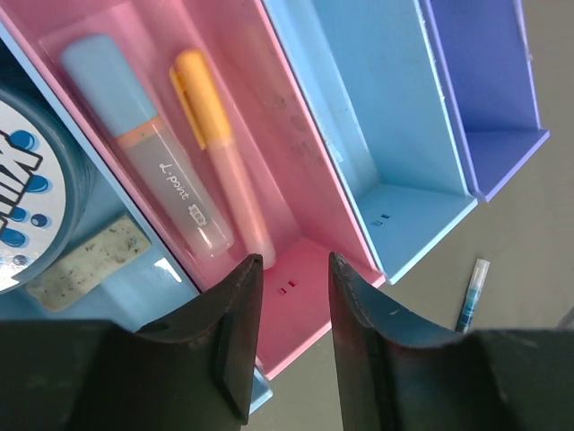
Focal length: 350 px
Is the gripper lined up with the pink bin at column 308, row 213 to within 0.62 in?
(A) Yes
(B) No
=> (B) No
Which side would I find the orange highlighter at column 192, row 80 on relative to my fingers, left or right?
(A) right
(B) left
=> (B) left
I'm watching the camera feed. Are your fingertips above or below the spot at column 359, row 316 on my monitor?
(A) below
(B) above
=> (B) above
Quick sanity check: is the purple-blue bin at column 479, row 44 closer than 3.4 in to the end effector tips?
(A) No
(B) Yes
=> (A) No
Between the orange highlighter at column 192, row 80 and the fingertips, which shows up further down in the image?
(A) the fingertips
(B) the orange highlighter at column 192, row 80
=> (A) the fingertips
